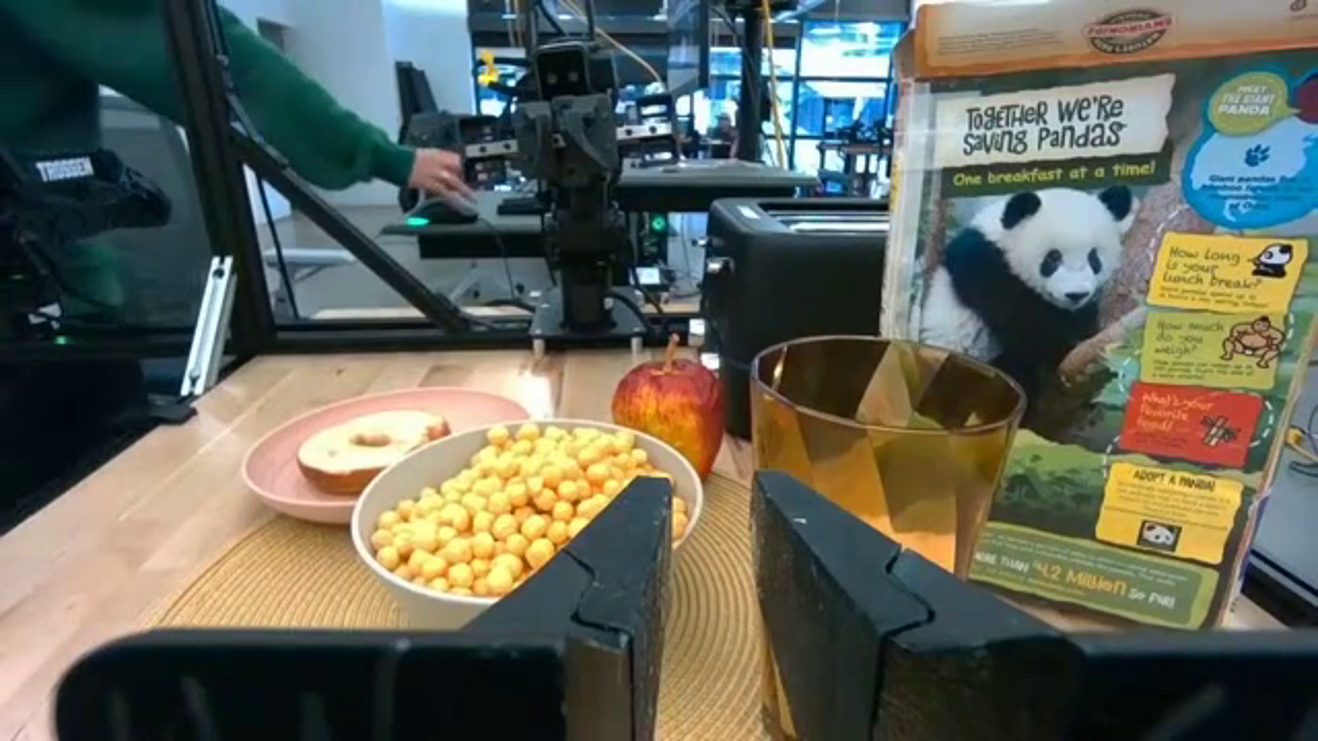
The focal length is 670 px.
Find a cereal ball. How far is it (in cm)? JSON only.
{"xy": [460, 573], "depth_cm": 27.8}
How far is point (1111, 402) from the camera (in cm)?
30.6
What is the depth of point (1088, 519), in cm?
32.6
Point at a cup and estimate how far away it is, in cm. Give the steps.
Pixel: (849, 429)
Opposite edges: (752, 394), (998, 479)
Apparent size = √((998 − 752)² + (479 − 394)²) = 260 px
Real size ≈ 8.0 cm
Depth = focal length × real size / apparent size = 670 × 8.0 / 260 = 20.6 cm
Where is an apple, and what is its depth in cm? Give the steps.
Pixel: (670, 394)
Opposite edges: (632, 370), (722, 428)
Apparent size = √((722 − 632)² + (428 − 370)²) = 107 px
Real size ≈ 7.3 cm
Depth = focal length × real size / apparent size = 670 × 7.3 / 107 = 45.7 cm
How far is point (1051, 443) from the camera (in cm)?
32.4
